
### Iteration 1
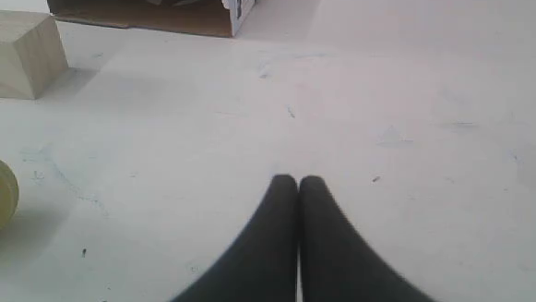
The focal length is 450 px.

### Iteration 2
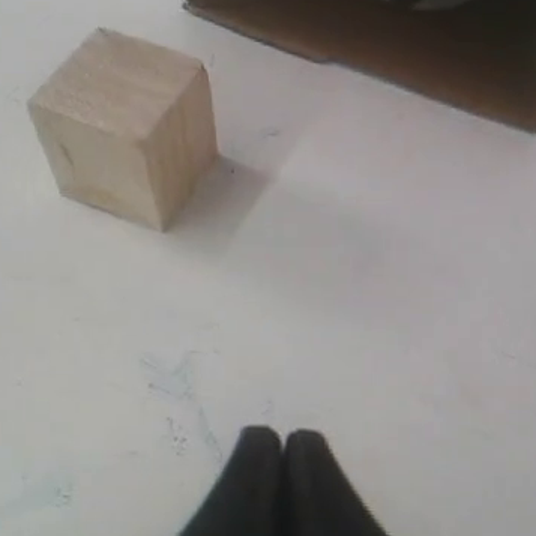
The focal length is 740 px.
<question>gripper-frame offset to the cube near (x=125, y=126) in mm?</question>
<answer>73 mm to the left / 25 mm up / 253 mm forward</answer>
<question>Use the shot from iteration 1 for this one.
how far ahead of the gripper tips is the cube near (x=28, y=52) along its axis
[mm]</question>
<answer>320 mm</answer>
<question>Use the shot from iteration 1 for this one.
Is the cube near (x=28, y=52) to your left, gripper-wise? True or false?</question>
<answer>true</answer>
